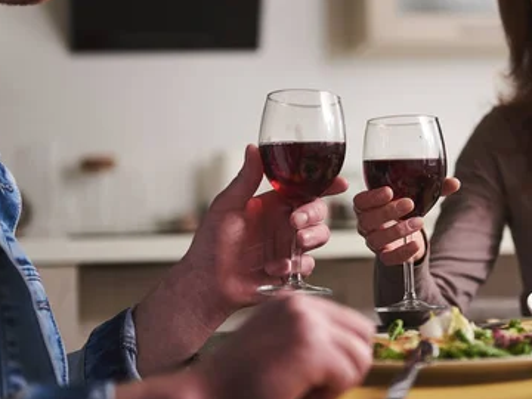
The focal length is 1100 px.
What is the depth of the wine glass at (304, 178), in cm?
140.1
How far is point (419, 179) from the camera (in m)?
1.44
